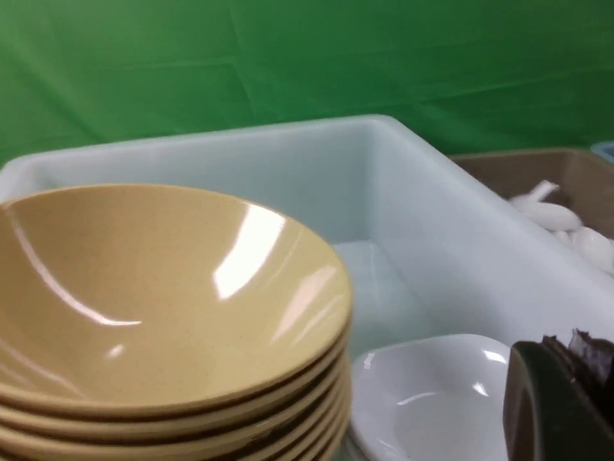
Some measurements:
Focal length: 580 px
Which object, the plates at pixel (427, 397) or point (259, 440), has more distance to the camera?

The plates at pixel (427, 397).

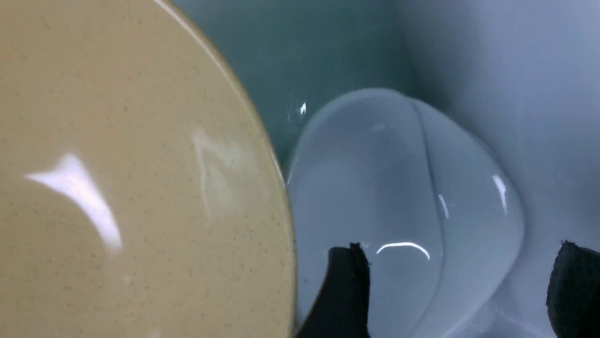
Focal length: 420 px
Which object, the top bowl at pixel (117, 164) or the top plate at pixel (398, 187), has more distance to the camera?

The top plate.

